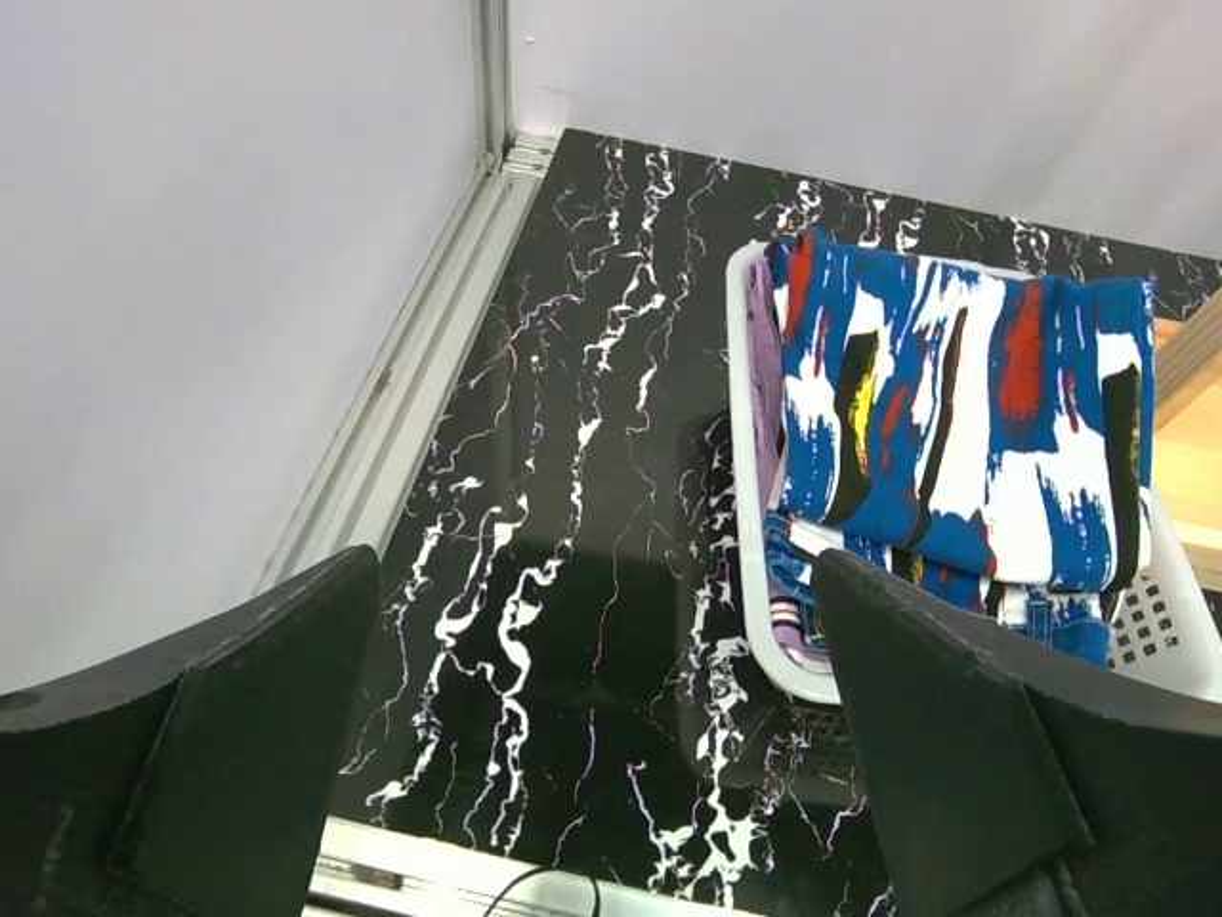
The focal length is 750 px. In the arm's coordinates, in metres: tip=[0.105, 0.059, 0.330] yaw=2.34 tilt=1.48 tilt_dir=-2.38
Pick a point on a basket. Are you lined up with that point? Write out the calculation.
Basket: pixel (1165, 635)
Where the gripper would land if lowered vertically: (559, 832)
Error right in the image ≈ 0.337 m
Error up in the image ≈ 0.095 m
Image right, in the arm's axes = (cos(yaw), sin(yaw)) = (cos(2.34), sin(2.34)) = (-0.696, 0.718)
Image up, in the arm's axes = (-sin(yaw), cos(yaw)) = (-0.718, -0.696)
Move = error right * image right + error up * image up = 0.337 * (-0.696, 0.718) + 0.095 * (-0.718, -0.696) = (-0.303, 0.176) m
Goal = tip + move = (0.105, 0.059) + (-0.303, 0.176) = (-0.198, 0.235) m
Distance to move = sqrt((-0.303)^2 + 0.176^2) = 0.350 m
Lined up (within 0.02 m)? 0.350 >= 0.02, so no
